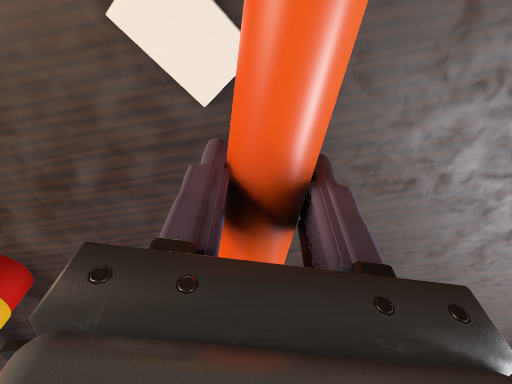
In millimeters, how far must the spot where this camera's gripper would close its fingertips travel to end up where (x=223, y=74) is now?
179

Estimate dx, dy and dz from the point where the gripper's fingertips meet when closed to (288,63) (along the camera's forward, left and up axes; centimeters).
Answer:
(-6.6, -0.5, 2.7)

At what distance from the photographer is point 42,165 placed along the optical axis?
0.367 meters

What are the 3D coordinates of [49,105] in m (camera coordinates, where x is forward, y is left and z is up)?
(0.322, 0.232, 0.097)

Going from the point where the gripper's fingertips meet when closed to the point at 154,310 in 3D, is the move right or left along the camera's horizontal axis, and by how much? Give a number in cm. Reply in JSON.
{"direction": "left", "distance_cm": 2.4}

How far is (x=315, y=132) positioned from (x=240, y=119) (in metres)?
0.028

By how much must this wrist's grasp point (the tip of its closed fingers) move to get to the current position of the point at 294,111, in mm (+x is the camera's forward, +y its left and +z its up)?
(-57, -8, 15)

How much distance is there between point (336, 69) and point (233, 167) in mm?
53

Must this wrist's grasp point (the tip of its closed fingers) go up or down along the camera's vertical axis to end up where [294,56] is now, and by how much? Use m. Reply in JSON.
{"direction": "up", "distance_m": 0.029}

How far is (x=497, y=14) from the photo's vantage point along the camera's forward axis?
0.873 ft

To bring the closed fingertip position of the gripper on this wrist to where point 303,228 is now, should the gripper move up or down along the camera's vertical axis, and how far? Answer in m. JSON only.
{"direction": "down", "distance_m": 0.029}

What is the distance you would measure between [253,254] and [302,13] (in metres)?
0.098

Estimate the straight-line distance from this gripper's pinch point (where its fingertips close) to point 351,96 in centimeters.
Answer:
20.8

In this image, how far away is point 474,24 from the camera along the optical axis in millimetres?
271

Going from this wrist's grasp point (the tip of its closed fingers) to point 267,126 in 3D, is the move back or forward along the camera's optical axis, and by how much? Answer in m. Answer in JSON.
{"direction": "back", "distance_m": 0.053}

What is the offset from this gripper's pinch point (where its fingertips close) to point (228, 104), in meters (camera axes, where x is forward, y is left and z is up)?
(0.165, 0.035, 0.085)

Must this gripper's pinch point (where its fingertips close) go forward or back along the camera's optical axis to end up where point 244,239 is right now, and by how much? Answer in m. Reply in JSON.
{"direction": "back", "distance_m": 0.021}

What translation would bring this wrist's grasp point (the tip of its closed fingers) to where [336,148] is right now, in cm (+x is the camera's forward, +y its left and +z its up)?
(19.4, -9.3, 4.1)

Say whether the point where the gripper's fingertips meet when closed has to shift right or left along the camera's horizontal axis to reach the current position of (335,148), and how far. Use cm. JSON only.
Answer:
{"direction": "right", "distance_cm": 9.2}

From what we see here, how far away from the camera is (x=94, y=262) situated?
6.1cm
